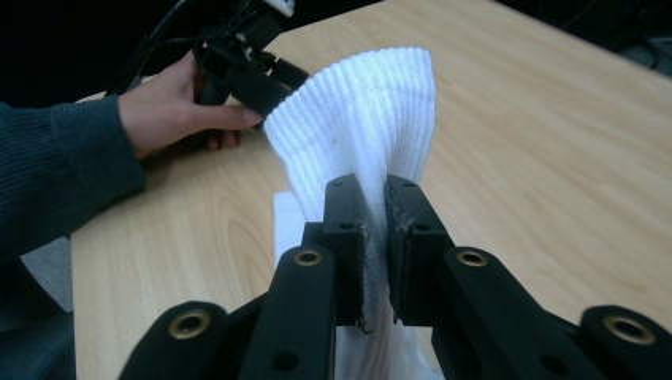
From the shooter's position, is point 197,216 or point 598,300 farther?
point 197,216

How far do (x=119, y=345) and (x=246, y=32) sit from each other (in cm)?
24.7

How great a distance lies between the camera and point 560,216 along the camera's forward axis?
27.4 cm

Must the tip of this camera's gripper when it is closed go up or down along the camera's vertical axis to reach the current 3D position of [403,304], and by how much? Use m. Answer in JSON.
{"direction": "down", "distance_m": 0.021}

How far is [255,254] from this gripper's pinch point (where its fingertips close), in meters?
0.176

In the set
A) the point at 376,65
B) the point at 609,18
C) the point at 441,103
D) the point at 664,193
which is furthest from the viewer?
the point at 609,18

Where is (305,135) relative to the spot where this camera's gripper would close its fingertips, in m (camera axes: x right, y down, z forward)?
(-0.021, -0.029, 0.028)

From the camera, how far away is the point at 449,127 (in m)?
0.347

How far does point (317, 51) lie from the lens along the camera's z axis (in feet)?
1.502

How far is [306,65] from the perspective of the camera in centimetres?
43.7

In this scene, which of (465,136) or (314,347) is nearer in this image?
(314,347)

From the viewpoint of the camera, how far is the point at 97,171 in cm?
27.0

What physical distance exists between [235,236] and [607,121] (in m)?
0.372

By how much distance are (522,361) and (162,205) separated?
1.029 feet

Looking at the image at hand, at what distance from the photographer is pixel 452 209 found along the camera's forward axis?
28.4 centimetres

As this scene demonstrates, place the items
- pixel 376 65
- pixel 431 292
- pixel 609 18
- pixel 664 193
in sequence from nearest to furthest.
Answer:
pixel 431 292, pixel 376 65, pixel 664 193, pixel 609 18

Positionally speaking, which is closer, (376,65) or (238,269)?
(376,65)

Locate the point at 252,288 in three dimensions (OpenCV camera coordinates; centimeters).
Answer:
(-6.0, 7.2, 24.9)

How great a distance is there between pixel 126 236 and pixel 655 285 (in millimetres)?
397

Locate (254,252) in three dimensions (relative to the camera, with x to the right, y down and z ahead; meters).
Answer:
(-0.063, 0.049, 0.268)

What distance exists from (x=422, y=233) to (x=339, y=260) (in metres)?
0.019

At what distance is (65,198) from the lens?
266 millimetres

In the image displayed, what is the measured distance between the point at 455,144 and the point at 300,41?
273mm

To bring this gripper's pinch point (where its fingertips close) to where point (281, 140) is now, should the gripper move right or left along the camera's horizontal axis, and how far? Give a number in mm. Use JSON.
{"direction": "left", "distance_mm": 32}

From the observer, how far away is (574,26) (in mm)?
1291

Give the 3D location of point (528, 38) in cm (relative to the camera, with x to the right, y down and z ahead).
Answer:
(25.2, -19.7, 44.6)

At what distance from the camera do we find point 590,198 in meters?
0.283
